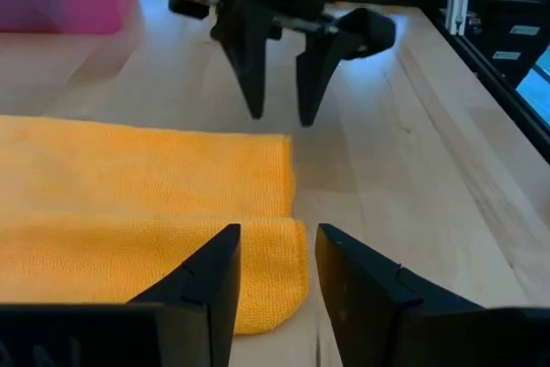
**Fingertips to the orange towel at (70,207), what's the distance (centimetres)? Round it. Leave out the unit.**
18

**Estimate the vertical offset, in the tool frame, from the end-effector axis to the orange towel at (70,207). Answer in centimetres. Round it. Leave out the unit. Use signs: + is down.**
4

